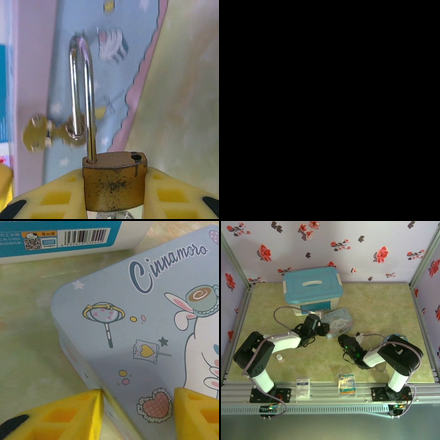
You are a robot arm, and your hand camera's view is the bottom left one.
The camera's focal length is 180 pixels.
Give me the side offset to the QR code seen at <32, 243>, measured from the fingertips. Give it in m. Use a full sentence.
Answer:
The off-center distance of the QR code seen at <32, 243> from the gripper centerline is 0.086 meters left.
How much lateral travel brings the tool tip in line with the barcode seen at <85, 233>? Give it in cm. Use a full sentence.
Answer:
To line the gripper up with the barcode seen at <85, 233>, it needs to move 4.8 centimeters left.
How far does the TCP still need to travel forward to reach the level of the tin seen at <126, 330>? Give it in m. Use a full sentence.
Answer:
The gripper's remaining advance to be level with the tin seen at <126, 330> is 0.019 meters.
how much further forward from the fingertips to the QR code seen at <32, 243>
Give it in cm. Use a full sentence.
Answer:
The approach-axis offset between the TCP and the QR code seen at <32, 243> is 8.9 centimeters.
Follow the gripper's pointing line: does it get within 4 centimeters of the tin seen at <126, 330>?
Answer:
yes
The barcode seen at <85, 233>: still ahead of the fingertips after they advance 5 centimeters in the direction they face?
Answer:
yes
